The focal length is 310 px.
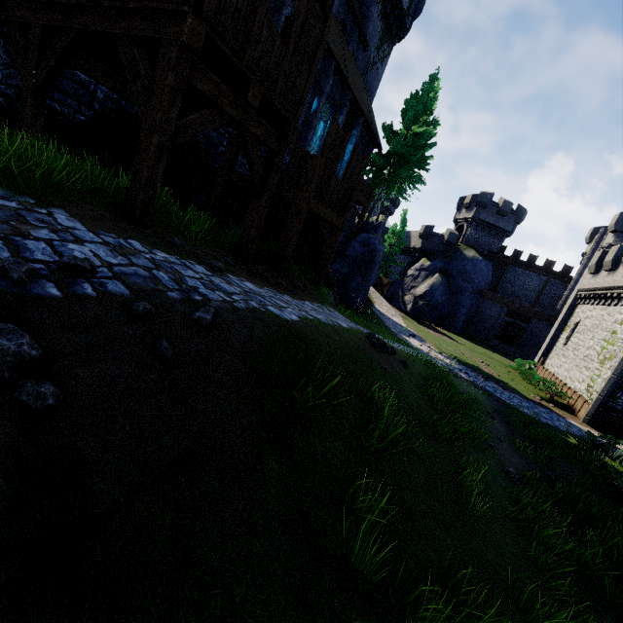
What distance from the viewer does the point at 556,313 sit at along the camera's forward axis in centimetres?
3772

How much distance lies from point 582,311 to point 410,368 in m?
26.1

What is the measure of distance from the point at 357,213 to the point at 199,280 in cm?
2168

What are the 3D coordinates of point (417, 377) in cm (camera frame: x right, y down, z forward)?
(290, 181, 856)

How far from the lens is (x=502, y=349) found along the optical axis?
117 feet

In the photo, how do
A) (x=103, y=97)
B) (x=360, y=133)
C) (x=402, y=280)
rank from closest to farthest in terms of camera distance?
1. (x=103, y=97)
2. (x=360, y=133)
3. (x=402, y=280)

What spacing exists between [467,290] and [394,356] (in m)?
34.2

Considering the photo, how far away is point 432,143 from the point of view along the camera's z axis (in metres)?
29.1

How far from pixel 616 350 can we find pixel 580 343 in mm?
5629

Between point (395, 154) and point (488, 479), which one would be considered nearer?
point (488, 479)

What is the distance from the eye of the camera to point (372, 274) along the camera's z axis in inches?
1025

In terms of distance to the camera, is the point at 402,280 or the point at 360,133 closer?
the point at 360,133

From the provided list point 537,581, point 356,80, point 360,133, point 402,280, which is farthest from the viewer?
point 402,280

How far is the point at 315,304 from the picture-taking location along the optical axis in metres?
9.10

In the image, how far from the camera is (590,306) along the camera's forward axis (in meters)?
24.7

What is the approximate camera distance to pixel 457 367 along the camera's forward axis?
19.4 meters

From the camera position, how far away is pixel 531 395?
1939cm

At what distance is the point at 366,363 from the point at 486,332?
37.5m

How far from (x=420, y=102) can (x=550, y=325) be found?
1089 inches

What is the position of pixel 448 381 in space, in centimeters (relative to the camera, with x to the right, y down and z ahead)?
(478, 243, 1088)

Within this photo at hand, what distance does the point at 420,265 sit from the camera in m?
40.9

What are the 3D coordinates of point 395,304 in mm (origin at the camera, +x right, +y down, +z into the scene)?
(10745, -932, 39750)
